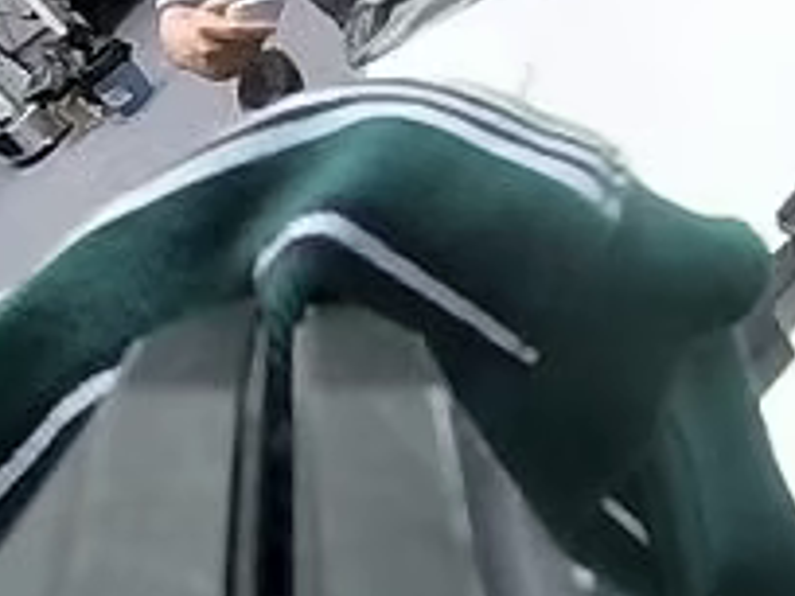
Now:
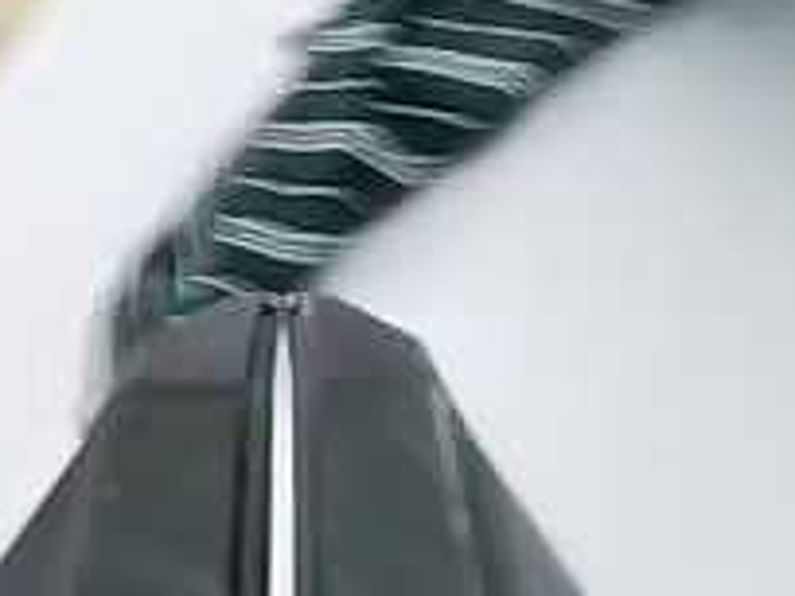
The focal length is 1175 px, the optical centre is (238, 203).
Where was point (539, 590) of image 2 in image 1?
on the gripper
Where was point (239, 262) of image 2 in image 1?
out of view
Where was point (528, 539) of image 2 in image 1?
on the gripper
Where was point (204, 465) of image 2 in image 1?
on the gripper
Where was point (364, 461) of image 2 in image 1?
on the gripper
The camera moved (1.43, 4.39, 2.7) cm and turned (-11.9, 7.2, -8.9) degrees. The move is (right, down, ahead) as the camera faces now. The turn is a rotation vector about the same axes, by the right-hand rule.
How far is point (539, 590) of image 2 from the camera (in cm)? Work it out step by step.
Same point in image 1: it moves with the camera, so can't triangulate
Depth: about 6.3 cm
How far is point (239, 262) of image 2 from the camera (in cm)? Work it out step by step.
Same point in image 1: out of view, so can't triangulate
Depth: about 35.6 cm
